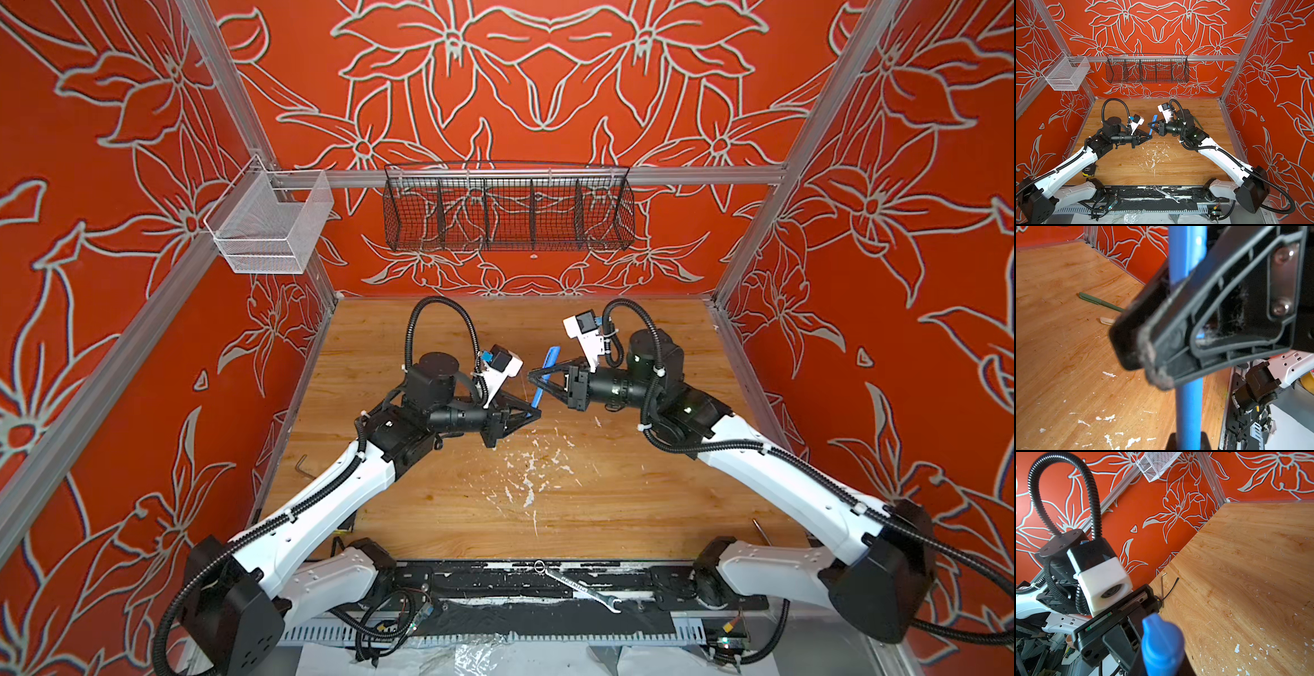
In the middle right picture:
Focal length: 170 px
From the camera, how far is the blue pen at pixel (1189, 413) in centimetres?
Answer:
~7 cm.
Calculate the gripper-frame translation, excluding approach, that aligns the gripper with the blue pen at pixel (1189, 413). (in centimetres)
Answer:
0 cm to the right, 3 cm up.
